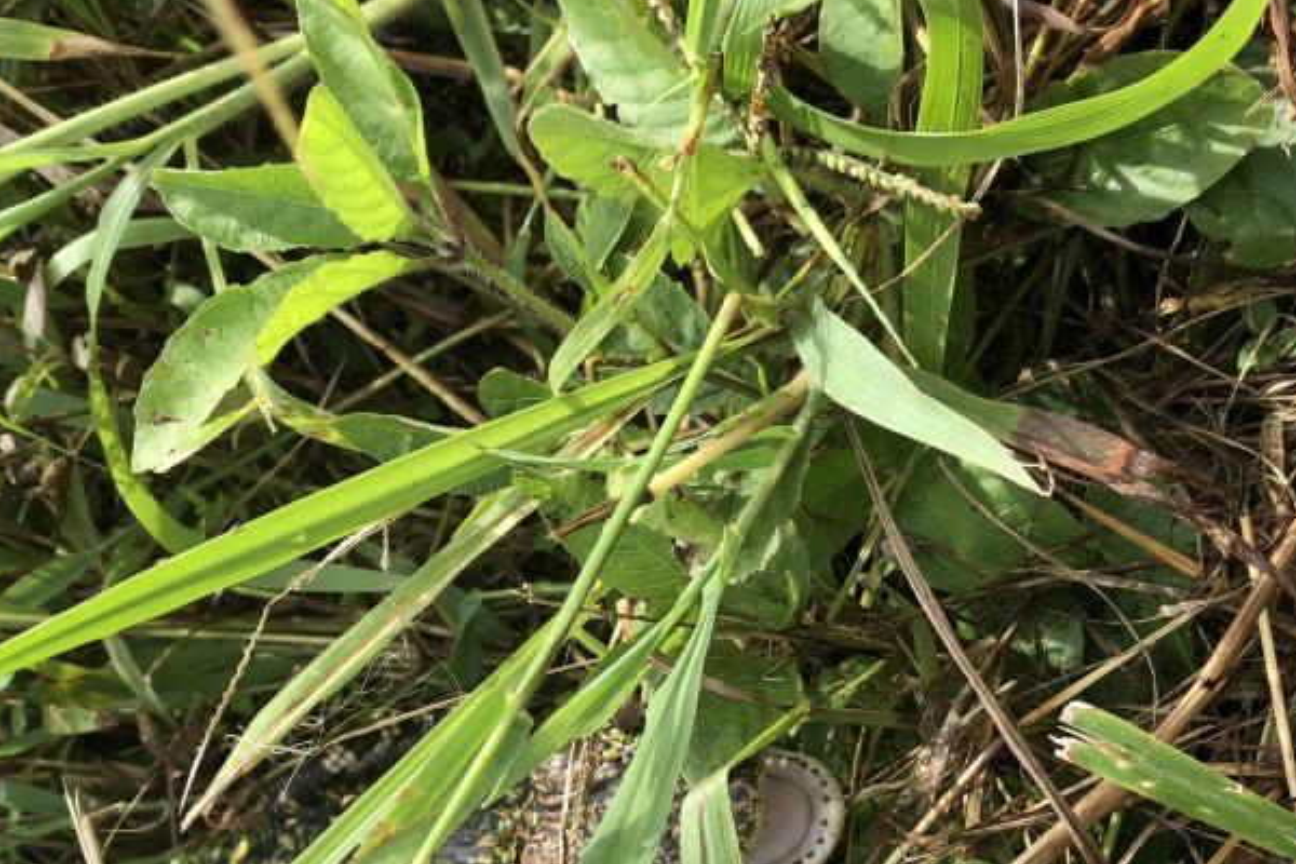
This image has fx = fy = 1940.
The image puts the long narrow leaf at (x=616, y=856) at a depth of 515 mm.
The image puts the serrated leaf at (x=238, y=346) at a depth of 548 mm.
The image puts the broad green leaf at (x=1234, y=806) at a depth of 524 mm.
